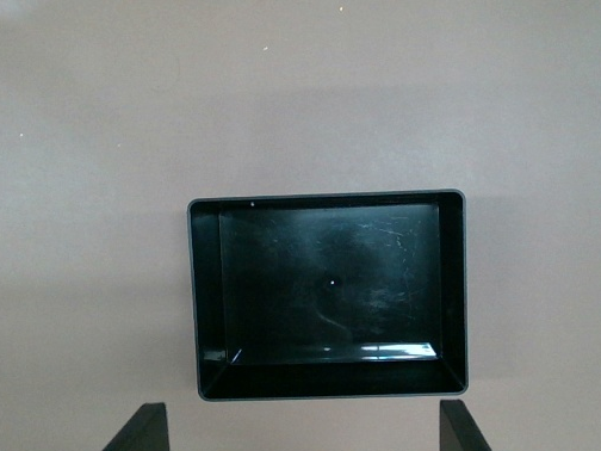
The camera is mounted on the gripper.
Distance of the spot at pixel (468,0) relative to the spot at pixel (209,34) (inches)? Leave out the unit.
13.6

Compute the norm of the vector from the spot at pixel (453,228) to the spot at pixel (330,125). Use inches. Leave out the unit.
8.4

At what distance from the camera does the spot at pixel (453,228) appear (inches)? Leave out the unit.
21.5

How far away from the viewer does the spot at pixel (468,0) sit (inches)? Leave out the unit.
23.6

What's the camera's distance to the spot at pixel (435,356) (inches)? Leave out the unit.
24.0

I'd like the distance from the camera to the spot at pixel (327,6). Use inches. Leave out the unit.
24.3

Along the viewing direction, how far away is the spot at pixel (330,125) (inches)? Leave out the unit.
24.5

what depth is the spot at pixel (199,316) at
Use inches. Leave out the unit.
21.7

